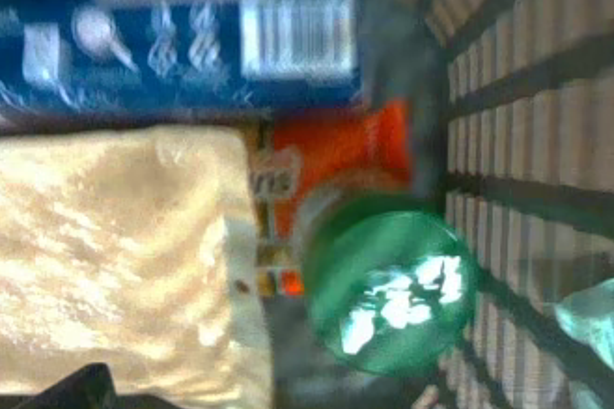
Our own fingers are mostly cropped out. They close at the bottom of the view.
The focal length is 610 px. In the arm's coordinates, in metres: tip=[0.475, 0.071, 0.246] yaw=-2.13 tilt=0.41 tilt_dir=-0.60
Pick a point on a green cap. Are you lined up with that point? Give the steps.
Green cap: pixel (390, 271)
Spot straight below the gripper: (384, 266)
Offset right in the picture ≈ 0.002 m
Offset up in the picture ≈ -0.002 m
Picture right, in the arm's axes = (cos(yaw), sin(yaw)) = (cos(-2.13), sin(-2.13)) = (-0.531, -0.848)
Picture up, in the arm's axes = (-sin(yaw), cos(yaw)) = (0.848, -0.531)
Move = offset right × picture right + offset up × picture up = 0.002 × (-0.531, -0.848) + (-0.002) × (0.848, -0.531) = (-0.003, -0.001) m
New position = tip + move = (0.475, 0.071) + (-0.003, -0.001) = (0.472, 0.070) m
Length of the move = √((-0.003)² + (-0.001)²) = 0.003 m
Lined up (within 0.02 m)? 0.003 < 0.02, so yes
